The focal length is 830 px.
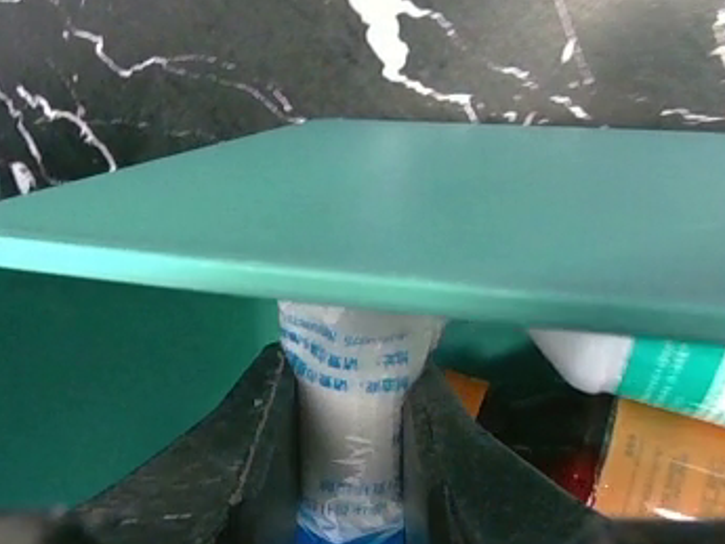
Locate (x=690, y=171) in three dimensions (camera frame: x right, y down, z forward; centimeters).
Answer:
(4.4, -1.4, 11.1)

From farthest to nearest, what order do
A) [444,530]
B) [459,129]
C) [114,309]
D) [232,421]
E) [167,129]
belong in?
[167,129] → [459,129] → [114,309] → [232,421] → [444,530]

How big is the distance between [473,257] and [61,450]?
96 millimetres

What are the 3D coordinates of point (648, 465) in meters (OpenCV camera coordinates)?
(0.050, 0.034, 0.145)

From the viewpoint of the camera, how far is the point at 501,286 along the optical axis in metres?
0.059

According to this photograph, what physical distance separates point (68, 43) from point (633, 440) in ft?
0.535

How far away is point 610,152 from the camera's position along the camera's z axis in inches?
5.17

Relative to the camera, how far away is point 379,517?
4.96 inches

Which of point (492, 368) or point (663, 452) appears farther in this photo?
point (492, 368)

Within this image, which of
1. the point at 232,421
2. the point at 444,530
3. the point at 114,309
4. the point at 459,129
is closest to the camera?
the point at 444,530

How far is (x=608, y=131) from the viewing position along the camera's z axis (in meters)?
0.161

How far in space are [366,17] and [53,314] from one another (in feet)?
0.311

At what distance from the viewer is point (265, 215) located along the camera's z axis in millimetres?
84

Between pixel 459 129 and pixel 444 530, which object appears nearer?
pixel 444 530

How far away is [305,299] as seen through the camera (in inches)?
2.50

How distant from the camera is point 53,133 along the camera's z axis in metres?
0.217

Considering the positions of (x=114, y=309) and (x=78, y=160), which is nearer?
(x=114, y=309)

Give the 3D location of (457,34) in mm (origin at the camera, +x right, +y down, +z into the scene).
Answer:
(20, -51, 176)

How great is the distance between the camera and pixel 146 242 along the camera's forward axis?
0.071 m

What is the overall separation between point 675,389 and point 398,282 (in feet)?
0.305

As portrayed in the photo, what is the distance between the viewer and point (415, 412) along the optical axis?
4.47 inches

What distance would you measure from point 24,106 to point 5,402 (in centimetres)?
12.0

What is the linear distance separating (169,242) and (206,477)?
0.103 ft
